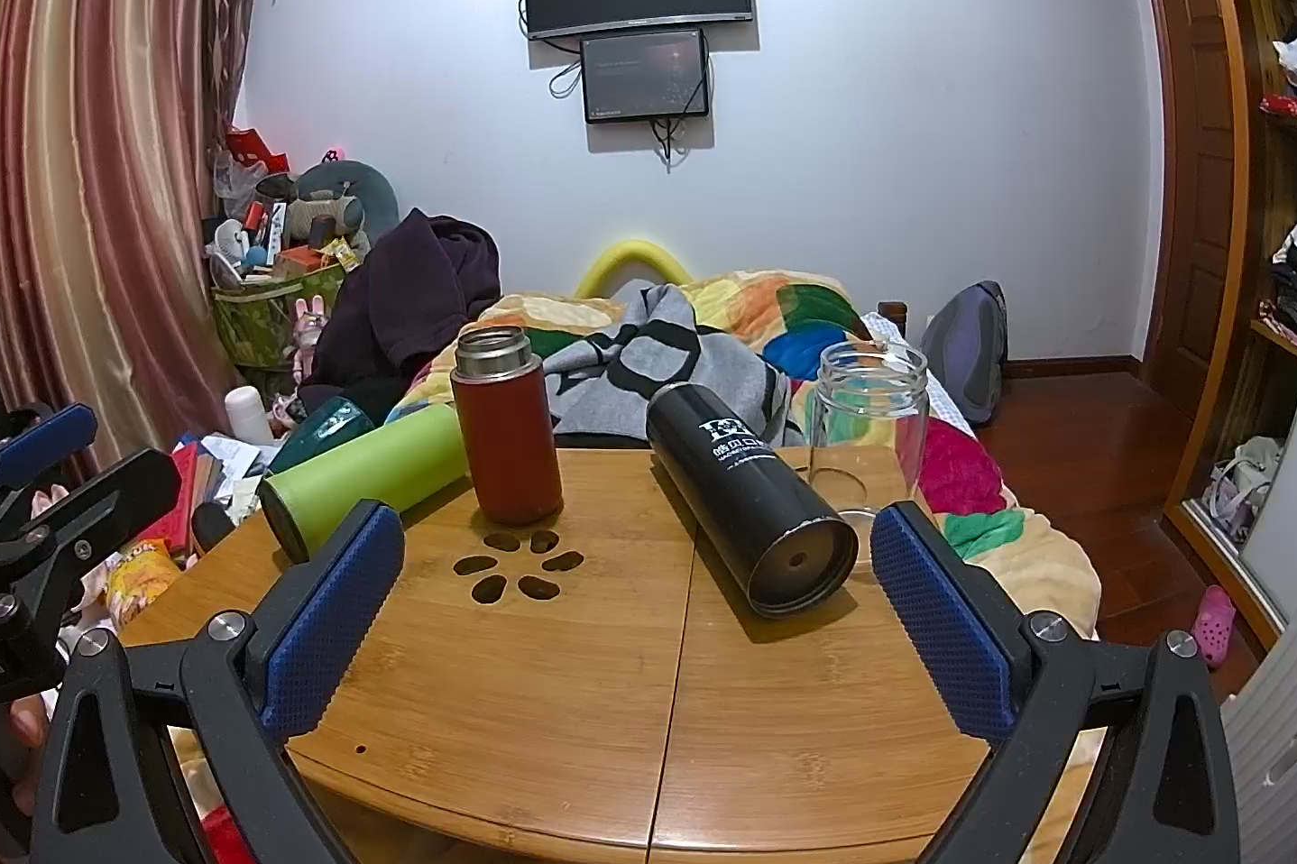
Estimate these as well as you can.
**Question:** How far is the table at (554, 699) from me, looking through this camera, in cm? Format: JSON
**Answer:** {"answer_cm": 22.3}

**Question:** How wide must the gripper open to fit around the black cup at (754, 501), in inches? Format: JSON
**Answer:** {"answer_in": 2.4}

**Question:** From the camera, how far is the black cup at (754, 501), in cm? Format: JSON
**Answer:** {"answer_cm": 27.6}

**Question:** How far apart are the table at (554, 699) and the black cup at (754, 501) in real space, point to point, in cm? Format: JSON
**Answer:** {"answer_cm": 14.1}

